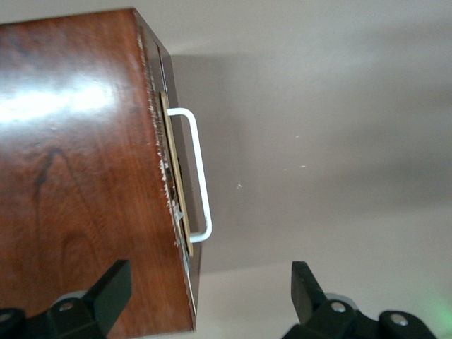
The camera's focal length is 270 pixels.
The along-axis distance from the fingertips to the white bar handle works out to 19.3 centimetres.
